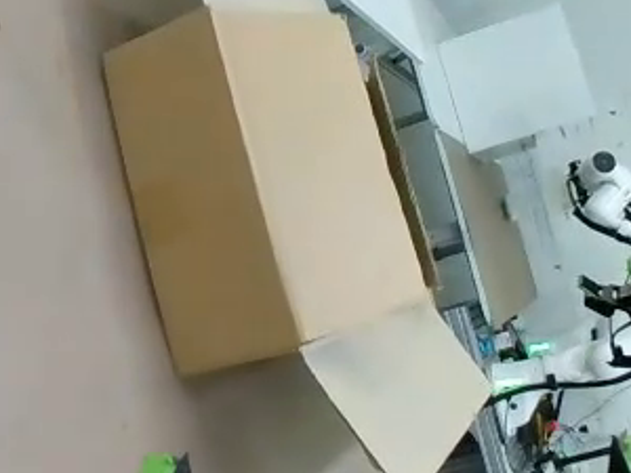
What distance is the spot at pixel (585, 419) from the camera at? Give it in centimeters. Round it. 273 cm.
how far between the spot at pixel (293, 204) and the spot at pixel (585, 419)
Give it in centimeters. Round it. 252 cm.
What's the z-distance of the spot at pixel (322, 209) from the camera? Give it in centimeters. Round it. 59 cm.
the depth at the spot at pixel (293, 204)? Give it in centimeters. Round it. 55 cm.
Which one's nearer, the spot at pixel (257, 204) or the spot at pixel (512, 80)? The spot at pixel (257, 204).
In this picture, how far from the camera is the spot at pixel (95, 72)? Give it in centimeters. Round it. 55 cm.
